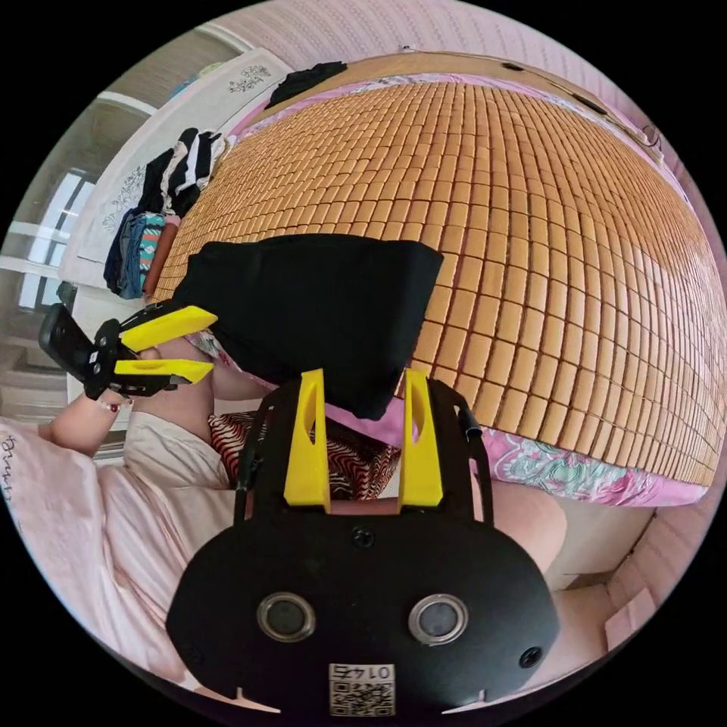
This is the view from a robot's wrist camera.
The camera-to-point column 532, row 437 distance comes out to 0.16 meters.
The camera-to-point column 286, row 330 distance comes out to 0.23 meters.
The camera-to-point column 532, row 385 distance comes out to 0.16 meters.
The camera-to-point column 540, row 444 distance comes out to 0.16 meters.
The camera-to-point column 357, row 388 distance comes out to 0.20 meters.
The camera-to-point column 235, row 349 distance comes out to 0.28 meters.
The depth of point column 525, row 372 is 0.16 meters.
